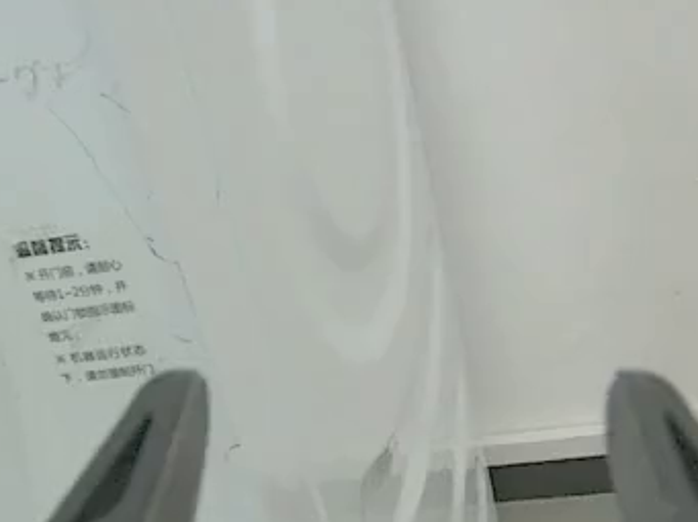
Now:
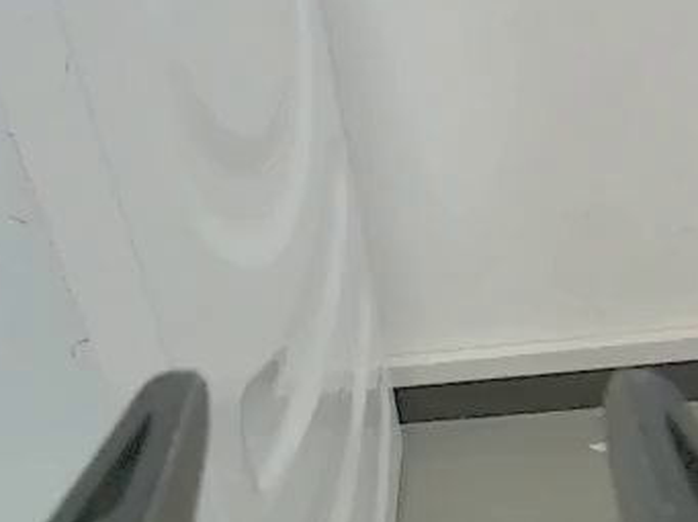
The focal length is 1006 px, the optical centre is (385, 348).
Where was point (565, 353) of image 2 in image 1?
hidden
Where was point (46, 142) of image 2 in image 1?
[204, 266]
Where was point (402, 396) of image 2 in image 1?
[497, 474]
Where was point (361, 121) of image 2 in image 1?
[453, 208]
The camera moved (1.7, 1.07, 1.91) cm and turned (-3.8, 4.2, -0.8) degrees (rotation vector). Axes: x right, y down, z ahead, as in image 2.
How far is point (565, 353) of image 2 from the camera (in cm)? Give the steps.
Match in image 1: hidden, so can't triangulate
Depth ≈ 86.6 cm
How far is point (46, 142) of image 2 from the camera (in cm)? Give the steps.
Match in image 1: (204, 266)
Lens distortion: small
Corrected for the turn = (204, 266) rotated by (3.8, -4.2, 0.8) degrees = (127, 193)
Shift in x = 127 − 46 = 81 px
Pixels from centre = 127 − 385 = -258 px
Depth = (focal length × move right − pixels from centre × move ahead) ÷ shift = (1006 × 1.7 − (-258) × 1.91) ÷ 81 = (1710.2 − (-492.78)) ÷ 81 = 2202.98 ÷ 81 = 27.2 cm
